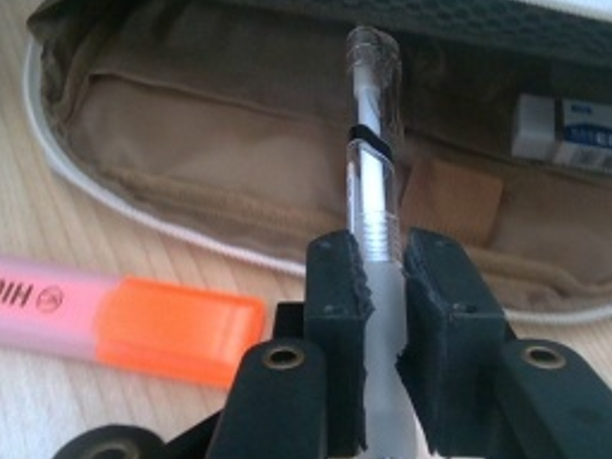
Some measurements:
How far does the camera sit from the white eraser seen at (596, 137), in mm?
141
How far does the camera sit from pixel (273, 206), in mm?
155
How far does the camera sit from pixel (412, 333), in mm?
84
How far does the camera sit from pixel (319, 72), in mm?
176
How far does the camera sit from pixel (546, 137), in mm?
143
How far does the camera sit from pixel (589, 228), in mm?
141
